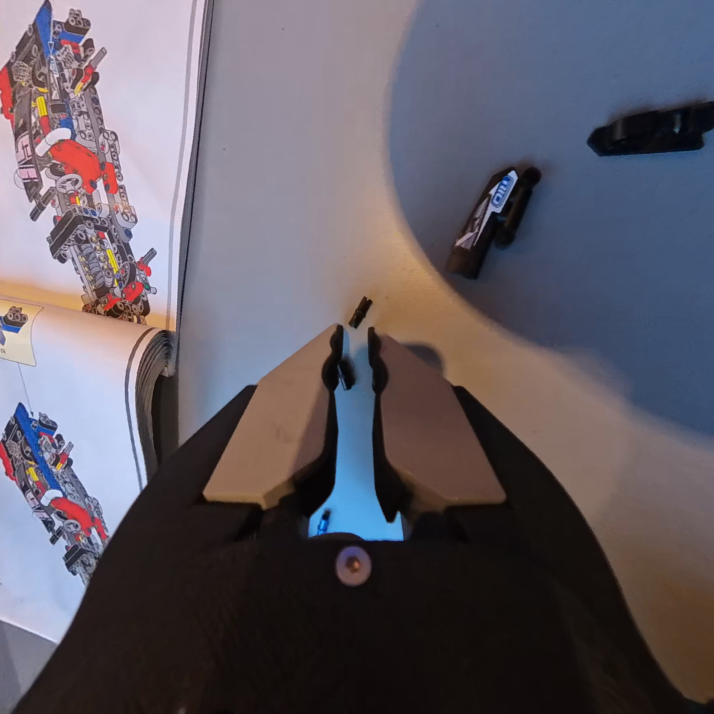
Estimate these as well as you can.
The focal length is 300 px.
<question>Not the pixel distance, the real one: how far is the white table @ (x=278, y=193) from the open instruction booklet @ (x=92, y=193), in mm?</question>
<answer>107 millimeters</answer>
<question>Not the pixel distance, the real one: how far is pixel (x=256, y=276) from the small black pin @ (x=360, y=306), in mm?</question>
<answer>60 millimeters</answer>
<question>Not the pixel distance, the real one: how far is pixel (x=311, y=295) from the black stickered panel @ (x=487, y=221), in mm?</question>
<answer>89 millimeters</answer>
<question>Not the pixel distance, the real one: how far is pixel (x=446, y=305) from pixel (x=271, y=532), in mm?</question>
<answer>122 millimeters</answer>
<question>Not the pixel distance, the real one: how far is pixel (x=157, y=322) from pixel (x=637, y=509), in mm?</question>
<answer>270 millimeters</answer>
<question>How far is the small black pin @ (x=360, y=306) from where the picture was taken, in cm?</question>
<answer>14.9 centimeters</answer>
